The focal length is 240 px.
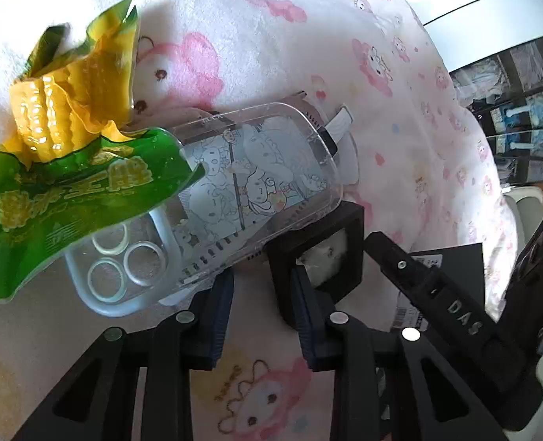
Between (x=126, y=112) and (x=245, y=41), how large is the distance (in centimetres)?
10.0

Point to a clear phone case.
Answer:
(229, 186)

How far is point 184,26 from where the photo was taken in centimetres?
10.0

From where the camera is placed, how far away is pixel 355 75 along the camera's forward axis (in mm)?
223

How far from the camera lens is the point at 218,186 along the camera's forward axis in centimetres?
10.5

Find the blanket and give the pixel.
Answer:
(280, 5)

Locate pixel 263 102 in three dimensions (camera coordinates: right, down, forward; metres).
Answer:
(-0.004, -0.072, 0.135)

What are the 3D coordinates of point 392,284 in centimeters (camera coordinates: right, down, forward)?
(12.3, 6.6, 21.8)

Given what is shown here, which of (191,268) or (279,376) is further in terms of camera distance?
(279,376)

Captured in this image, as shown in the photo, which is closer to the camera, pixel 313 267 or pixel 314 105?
pixel 313 267

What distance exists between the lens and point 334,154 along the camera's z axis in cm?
16.7

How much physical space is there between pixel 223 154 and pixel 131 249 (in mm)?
60

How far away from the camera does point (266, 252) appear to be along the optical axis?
0.13 metres

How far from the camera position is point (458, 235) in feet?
1.75

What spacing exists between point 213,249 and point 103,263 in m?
0.05

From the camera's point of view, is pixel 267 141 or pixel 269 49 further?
pixel 269 49

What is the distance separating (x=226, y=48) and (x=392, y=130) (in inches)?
8.87

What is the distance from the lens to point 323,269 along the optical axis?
143mm

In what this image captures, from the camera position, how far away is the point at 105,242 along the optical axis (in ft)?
0.26
